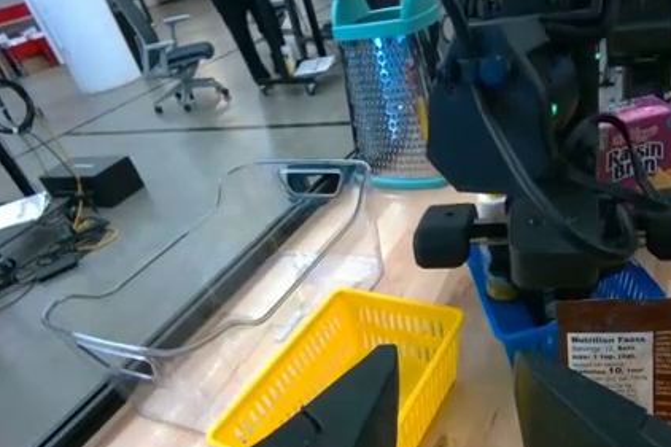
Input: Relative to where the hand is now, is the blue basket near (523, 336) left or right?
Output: right
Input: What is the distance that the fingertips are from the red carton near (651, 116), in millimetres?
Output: 358 mm
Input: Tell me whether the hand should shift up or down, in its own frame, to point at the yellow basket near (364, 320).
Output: down
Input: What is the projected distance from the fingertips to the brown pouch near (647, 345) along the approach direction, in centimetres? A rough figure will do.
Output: 13 cm
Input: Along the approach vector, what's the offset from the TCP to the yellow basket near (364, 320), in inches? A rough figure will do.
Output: 11 in
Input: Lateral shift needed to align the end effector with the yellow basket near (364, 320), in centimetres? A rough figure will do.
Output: left: 5 cm
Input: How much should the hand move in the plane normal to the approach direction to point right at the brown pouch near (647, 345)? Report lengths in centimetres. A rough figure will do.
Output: right: 10 cm, then down: 6 cm
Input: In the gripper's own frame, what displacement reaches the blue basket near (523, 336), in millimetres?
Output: right: 61 mm, then down: 90 mm, then forward: 197 mm
